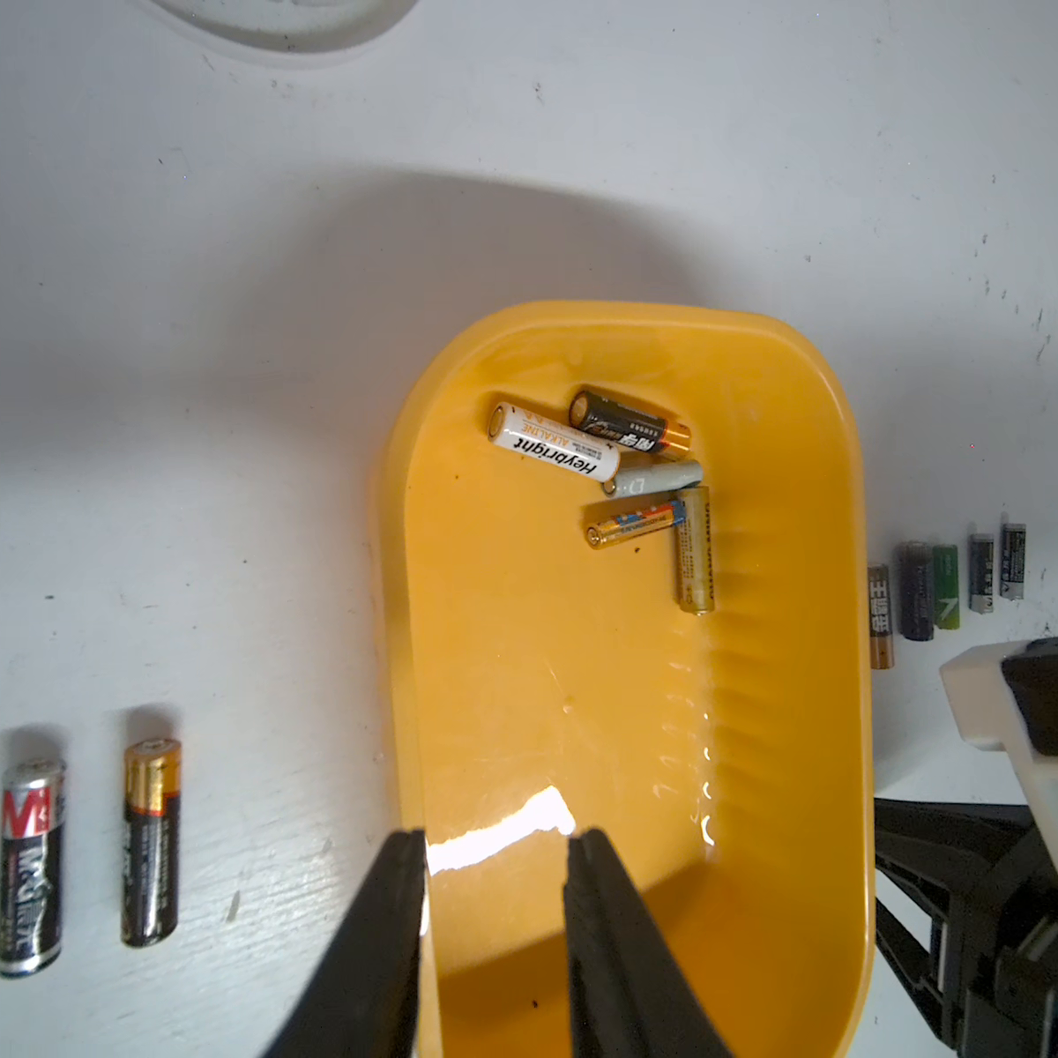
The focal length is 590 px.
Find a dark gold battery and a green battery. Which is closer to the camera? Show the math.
Dark gold battery: pixel (152, 758), depth ≈ 16.0 cm
Green battery: pixel (946, 556), depth ≈ 32.3 cm
Compare the depths: 16.0 < 32.3
Answer: dark gold battery
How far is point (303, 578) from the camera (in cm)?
18.7
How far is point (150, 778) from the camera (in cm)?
16.0
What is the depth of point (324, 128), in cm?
18.5
